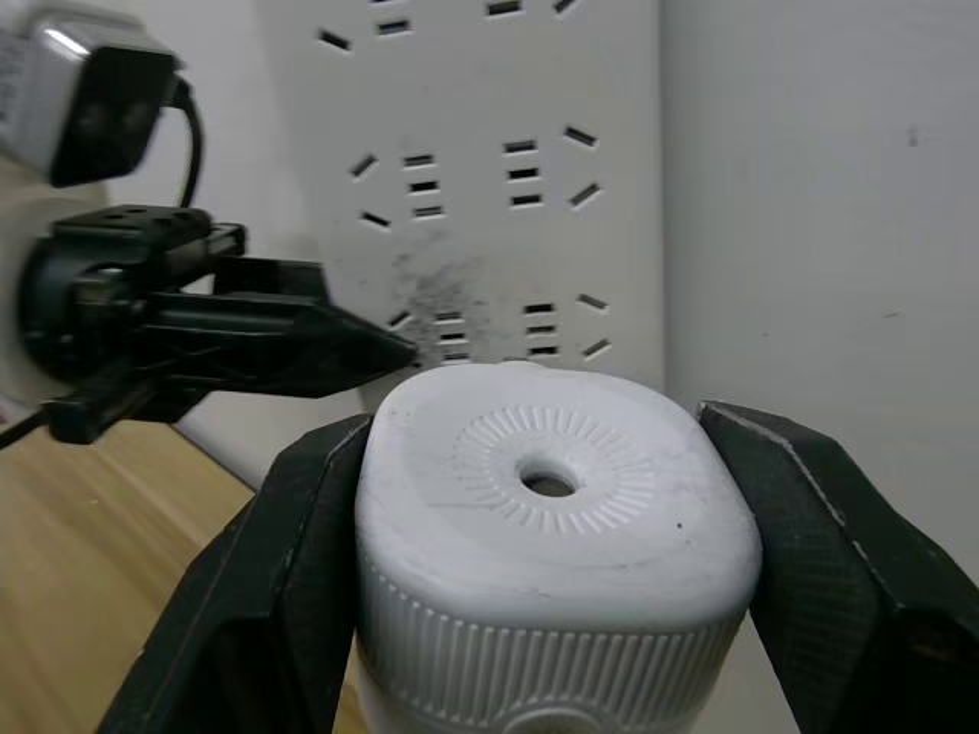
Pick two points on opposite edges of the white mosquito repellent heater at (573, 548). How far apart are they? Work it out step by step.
Real size ~ 5.2 cm
Edge pixels: (357, 548), (761, 548)
Size in the image = 761 - 357 = 404 px
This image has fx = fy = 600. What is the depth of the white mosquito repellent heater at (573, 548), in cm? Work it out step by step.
Depth = focal length * real size / size in the image = 600 * 5.2 / 404 = 7.7 cm
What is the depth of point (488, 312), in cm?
15.9
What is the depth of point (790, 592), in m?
0.073
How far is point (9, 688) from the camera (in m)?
0.333
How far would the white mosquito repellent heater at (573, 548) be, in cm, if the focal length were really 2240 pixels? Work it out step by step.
Depth = focal length * real size / size in the image = 2240 * 5.2 / 404 = 28.8 cm
